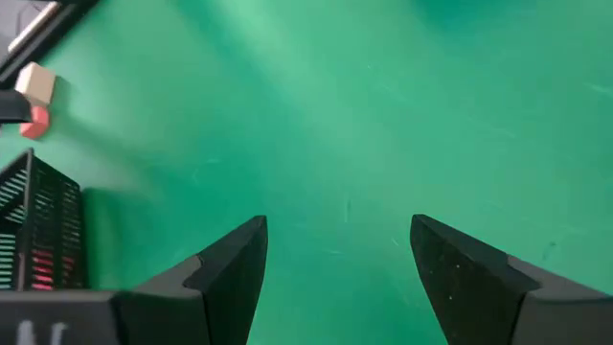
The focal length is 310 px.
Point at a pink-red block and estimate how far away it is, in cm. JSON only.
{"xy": [41, 121], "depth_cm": 39.0}
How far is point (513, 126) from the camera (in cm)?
16.2
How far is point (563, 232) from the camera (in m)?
0.137
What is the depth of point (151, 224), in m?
0.252
